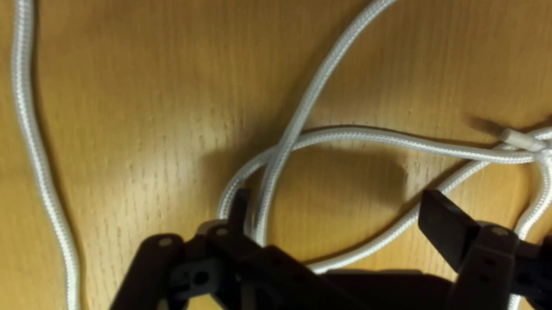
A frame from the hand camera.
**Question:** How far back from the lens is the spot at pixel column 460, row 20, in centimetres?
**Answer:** 15.0

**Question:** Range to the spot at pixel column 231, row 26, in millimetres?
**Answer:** 144

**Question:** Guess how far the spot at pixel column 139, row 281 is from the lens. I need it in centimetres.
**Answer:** 8.8

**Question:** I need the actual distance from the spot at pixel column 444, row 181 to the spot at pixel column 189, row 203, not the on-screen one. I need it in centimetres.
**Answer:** 13.6

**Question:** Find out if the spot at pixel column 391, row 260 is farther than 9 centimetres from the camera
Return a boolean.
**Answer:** True

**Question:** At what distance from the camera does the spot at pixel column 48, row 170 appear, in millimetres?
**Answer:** 152

